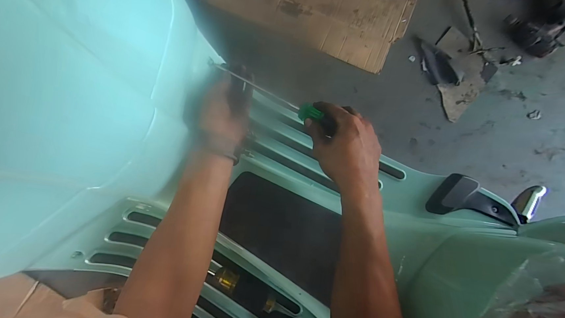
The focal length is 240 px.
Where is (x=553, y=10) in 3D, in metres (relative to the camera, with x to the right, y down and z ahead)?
(1.180, -0.648, 1.050)

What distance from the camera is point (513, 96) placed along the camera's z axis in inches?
37.57

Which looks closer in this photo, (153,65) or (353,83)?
(153,65)

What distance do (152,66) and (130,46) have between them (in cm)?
3.3

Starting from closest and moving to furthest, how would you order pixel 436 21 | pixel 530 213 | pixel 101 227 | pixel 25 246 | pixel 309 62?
pixel 25 246, pixel 101 227, pixel 530 213, pixel 309 62, pixel 436 21

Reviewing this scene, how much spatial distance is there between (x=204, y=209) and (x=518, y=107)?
4.180 ft

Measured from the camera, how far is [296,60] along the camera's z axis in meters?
0.877

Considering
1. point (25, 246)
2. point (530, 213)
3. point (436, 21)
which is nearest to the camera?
point (25, 246)

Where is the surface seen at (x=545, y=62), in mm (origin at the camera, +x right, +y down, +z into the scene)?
(1070, -392, 980)

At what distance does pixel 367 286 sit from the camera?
0.278 meters

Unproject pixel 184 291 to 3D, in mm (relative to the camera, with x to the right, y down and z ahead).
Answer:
(-118, 160, 290)

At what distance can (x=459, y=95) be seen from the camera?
0.931 meters

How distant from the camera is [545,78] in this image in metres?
1.046

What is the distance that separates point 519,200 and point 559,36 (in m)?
1.019

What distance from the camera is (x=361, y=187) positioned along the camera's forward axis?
11.49 inches

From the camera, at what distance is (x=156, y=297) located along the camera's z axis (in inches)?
10.78

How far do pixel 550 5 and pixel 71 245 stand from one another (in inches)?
71.17

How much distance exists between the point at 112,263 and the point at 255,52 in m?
0.763

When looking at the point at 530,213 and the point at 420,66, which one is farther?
the point at 420,66

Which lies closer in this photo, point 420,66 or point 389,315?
point 389,315

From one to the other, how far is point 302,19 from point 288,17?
0.178ft

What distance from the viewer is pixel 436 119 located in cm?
90.2

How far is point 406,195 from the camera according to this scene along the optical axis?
44.5 cm
